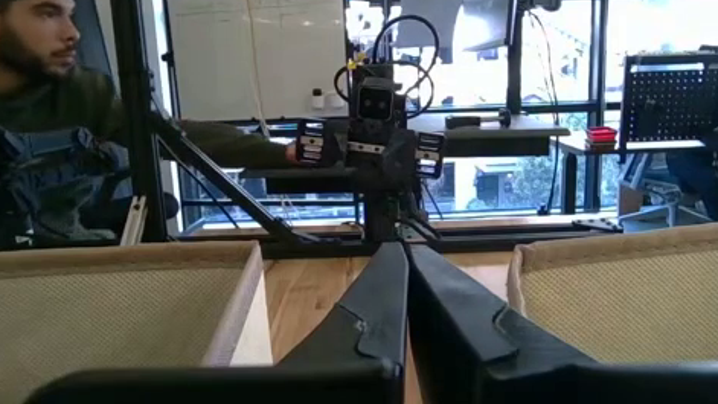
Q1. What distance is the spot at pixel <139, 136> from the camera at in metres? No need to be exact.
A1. 0.73 m

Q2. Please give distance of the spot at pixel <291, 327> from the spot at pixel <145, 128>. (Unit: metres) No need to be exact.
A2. 0.39 m

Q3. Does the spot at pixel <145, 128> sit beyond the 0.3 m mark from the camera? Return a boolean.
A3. true

